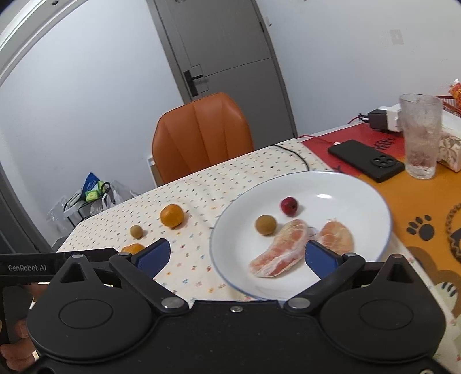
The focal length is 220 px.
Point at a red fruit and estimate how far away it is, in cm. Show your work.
Pixel: (288, 205)
Endpoints: (283, 212), (296, 199)
Apparent span = √((296 - 283)² + (212 - 199)²) = 18 px
Physical span ≈ 2.4 cm
Distance = focal length · physical span / apparent span = 220 · 2.4 / 18 = 29.3 cm
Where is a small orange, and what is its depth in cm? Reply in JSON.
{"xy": [172, 215], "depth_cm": 35.8}
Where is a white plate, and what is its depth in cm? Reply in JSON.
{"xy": [325, 196], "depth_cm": 28.5}
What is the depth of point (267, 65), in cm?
167.1
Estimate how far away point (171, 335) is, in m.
0.043
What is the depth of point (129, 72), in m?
1.527
